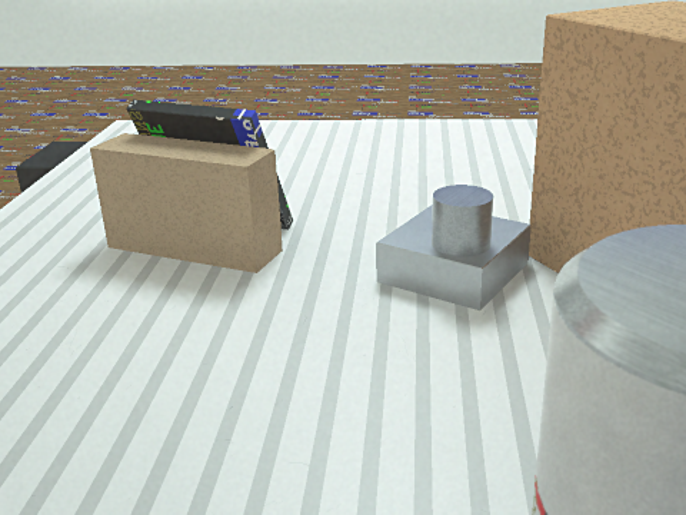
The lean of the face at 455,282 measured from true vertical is 0°.
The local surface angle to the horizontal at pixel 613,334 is 45°.
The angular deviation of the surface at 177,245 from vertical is 0°.
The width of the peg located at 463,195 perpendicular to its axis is 3 centimetres.
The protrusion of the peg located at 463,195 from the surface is 3 centimetres.
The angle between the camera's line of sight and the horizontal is 26°.
